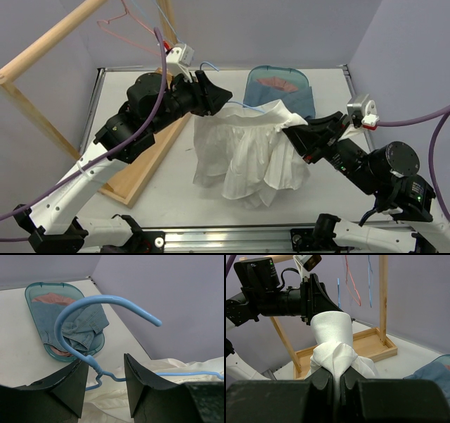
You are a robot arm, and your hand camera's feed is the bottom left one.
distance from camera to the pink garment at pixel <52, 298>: 23.8 in.
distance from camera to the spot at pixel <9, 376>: 17.4 in.
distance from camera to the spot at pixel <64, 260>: 26.7 in.
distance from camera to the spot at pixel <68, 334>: 20.3 in.
